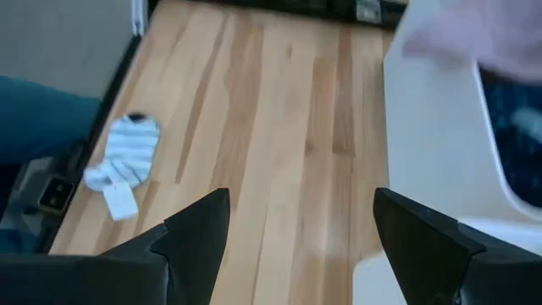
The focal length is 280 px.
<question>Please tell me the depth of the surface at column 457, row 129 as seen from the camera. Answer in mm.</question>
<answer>252 mm</answer>
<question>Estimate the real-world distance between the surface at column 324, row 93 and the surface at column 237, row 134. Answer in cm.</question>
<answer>17.2 cm</answer>
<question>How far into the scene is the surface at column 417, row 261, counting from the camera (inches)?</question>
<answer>3.0 in</answer>
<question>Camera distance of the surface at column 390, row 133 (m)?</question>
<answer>0.444 m</answer>
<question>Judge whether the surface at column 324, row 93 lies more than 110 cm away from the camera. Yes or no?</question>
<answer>no</answer>
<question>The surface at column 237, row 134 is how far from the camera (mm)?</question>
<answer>443 mm</answer>
